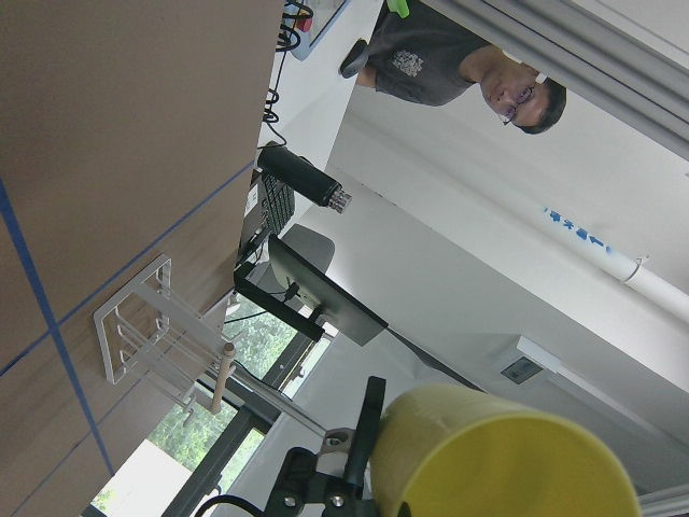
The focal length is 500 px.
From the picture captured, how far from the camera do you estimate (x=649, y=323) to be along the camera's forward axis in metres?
2.446

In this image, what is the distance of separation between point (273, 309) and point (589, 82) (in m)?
0.945

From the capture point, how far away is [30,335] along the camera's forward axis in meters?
0.548

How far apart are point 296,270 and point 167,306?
0.465m

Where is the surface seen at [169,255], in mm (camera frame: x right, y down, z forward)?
(-263, -8, 749)

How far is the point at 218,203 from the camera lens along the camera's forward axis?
79.8 centimetres

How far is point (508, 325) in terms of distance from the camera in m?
2.591

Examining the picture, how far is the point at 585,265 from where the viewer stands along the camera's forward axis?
2536 millimetres

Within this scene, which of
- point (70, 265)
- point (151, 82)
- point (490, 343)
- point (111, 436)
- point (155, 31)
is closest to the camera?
point (155, 31)

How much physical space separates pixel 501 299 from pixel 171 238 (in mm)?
2064

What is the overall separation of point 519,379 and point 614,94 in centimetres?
248.3

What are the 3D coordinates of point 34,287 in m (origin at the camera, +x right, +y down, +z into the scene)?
(-0.314, 0.026, 0.505)

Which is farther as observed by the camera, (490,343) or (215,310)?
(490,343)

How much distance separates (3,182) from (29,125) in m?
0.051

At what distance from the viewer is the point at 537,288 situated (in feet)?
7.842

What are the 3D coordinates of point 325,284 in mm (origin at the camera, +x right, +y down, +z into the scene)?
(-41, 50, 1062)

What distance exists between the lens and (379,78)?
5.620ft

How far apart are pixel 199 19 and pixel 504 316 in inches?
92.08

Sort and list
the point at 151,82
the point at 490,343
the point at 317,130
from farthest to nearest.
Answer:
1. the point at 490,343
2. the point at 317,130
3. the point at 151,82

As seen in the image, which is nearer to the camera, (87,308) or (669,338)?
(87,308)

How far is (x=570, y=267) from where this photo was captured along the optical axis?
2.504 meters

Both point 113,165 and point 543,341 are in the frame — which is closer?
point 113,165

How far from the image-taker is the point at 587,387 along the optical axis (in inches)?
101.00
